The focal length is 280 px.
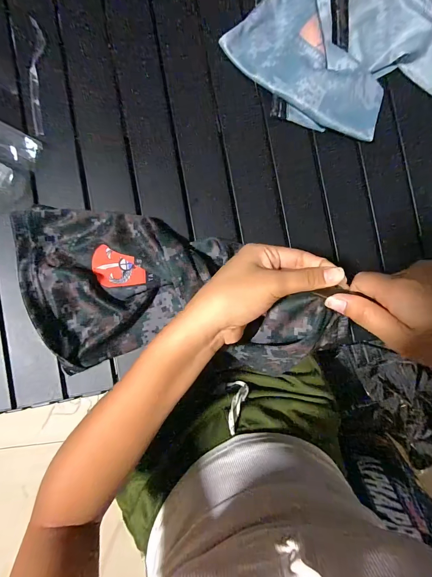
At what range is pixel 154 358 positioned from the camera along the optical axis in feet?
0.69

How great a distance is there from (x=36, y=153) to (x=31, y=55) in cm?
11.7

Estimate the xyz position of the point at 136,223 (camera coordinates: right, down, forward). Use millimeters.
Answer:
(-93, -76, 326)

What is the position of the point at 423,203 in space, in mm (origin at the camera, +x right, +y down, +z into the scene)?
(273, -112, 368)

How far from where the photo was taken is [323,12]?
1.179 feet

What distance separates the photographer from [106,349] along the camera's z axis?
1.035 feet

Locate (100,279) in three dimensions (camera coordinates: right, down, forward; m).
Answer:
(-0.136, -0.011, 0.330)

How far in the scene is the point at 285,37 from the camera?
1.132 feet

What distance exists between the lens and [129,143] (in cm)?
34.4

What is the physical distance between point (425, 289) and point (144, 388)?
0.20 metres

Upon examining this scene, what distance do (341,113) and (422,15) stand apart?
0.18 meters

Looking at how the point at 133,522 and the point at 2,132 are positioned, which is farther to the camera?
the point at 133,522

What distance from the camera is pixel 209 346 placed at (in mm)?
214

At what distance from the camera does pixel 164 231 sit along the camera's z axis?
1.075 feet

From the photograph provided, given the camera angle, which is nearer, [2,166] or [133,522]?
[2,166]

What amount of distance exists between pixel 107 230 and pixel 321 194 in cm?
27.0

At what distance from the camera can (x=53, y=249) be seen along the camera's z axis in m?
0.32

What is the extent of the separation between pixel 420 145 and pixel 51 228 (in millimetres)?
477

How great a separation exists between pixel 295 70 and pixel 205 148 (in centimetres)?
13.8

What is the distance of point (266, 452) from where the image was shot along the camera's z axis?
0.33 m
